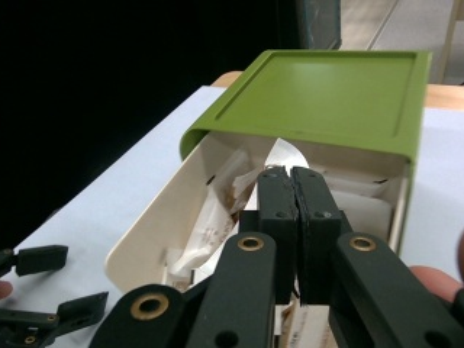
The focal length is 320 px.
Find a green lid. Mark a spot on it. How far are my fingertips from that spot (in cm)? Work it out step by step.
Where the fingertips would meet: pixel (286, 192), depth ~ 11.2 cm
Green lid: pixel (340, 97), depth ~ 20.8 cm
Forward = object depth - fingertip depth = 20.8 - 11.2 = 9.6 cm
Right of the fingertips ~ 4.3 cm
Down from the fingertips ~ -5.7 cm
Distance = sqrt(forward**2 + right**2 + down**2) = sqrt(9.6**2 + 4.3**2 + (-5.7)**2) = 12.0 cm
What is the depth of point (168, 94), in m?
1.13
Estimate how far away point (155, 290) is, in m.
0.06
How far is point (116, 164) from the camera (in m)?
0.42
